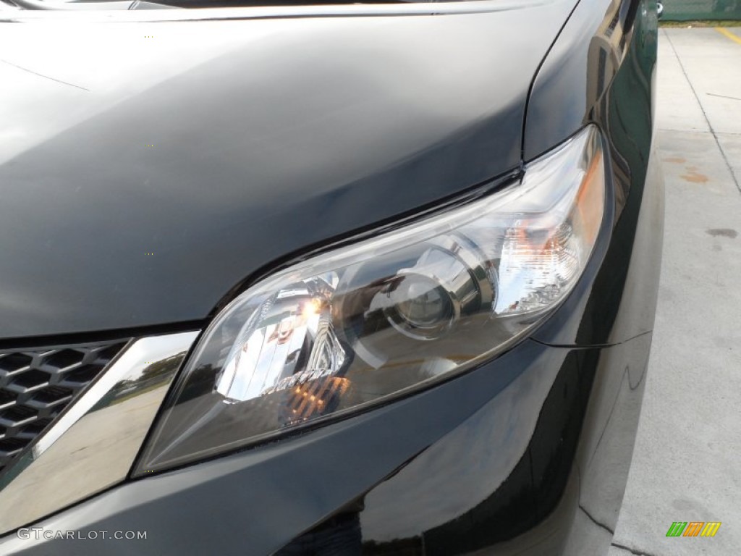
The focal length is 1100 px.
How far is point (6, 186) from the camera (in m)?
1.292
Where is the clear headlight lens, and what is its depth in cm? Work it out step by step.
Pixel: (388, 312)
Endpoints: (140, 468), (603, 197)
Size in the image = sqrt((603 - 140)^2 + (468 - 197)^2) = 536 px
Real size: about 60.0 cm
Depth = focal length * real size / size in the image = 1100 * 60.0 / 536 = 123.1 cm
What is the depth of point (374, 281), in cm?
123.9
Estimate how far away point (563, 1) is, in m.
1.696
